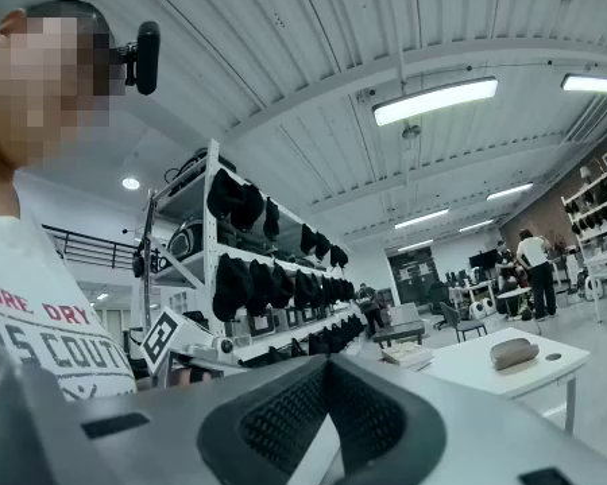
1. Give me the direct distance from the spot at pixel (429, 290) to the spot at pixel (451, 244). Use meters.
1.28 meters
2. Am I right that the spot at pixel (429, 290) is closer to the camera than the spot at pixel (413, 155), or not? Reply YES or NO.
NO
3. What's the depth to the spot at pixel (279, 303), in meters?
1.04 meters
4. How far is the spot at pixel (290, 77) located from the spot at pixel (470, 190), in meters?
4.39 meters
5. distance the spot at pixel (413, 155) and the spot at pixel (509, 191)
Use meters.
2.83 meters
